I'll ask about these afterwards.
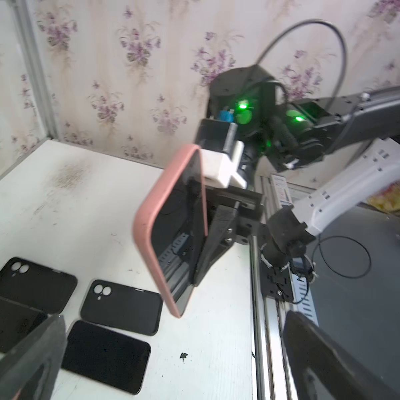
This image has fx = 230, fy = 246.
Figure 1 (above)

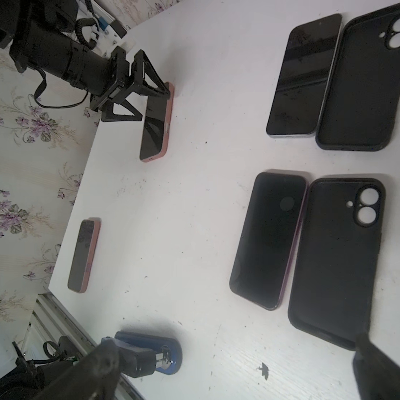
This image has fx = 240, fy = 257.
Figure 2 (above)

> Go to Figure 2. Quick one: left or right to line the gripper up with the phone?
Right.
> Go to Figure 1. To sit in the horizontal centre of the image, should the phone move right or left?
Right.
